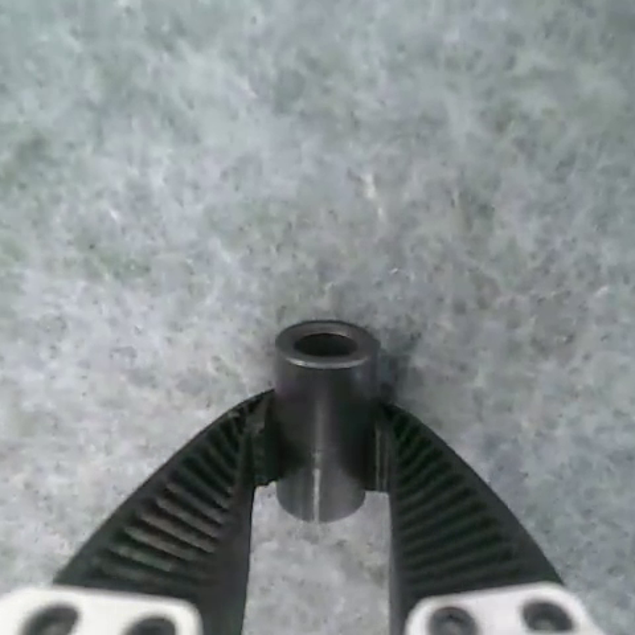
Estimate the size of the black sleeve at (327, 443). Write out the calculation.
Real span ≈ 3.9 cm
Edge pixels: (327, 320), (327, 521)
Apparent span = 521 - 320 = 201 px
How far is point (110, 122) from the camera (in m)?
0.111
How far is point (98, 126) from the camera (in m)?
0.111
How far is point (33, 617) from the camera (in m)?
0.070
